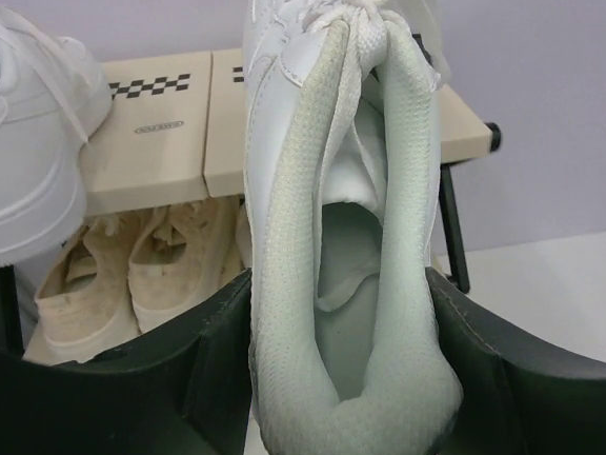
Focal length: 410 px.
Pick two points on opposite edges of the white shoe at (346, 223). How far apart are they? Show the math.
Physical span ≈ 5.4 cm
Edge pixels: (252, 227), (434, 221)
Span in pixels = √((434 - 252)² + (227 - 221)²) = 182 px
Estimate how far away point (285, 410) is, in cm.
9.5
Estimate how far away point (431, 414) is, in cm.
9.2
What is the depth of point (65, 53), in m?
0.309
